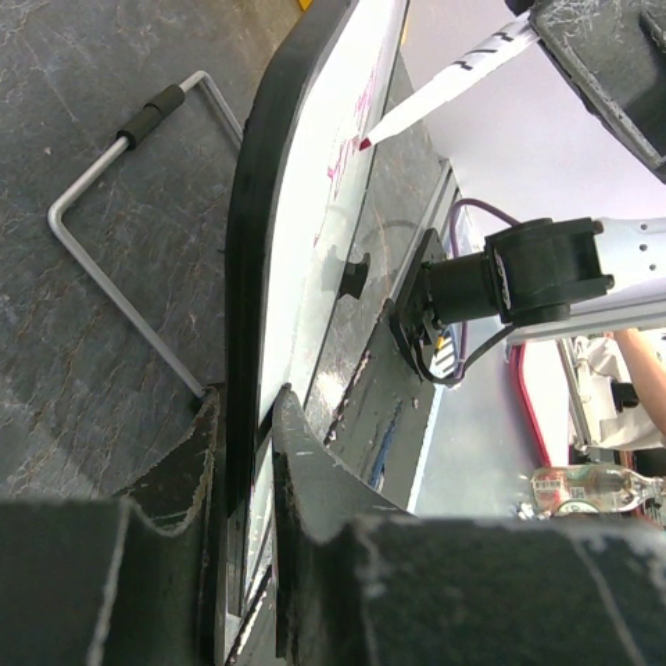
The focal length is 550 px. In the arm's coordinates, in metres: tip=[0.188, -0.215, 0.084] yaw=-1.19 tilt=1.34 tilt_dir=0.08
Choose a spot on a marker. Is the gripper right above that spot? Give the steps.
Marker: pixel (504, 45)
Spot straight below the gripper: (73, 435)
Gap right in the image ≈ 0.043 m
Gap up in the image ≈ 0.116 m
Image right, in the arm's axes = (cos(yaw), sin(yaw)) = (cos(-1.19), sin(-1.19)) = (0.372, -0.928)
Image up, in the arm's axes = (-sin(yaw), cos(yaw)) = (0.928, 0.372)
Move = gap right × image right + gap up × image up = 0.043 × (0.372, -0.928) + 0.116 × (0.928, 0.372) = (0.124, 0.003) m
Target = tip + move = (0.188, -0.215) + (0.124, 0.003) = (0.312, -0.212) m
Distance to move = √(0.124² + 0.003²) = 0.124 m
Lined up (within 0.02 m)? 0.124 ≥ 0.02, so no
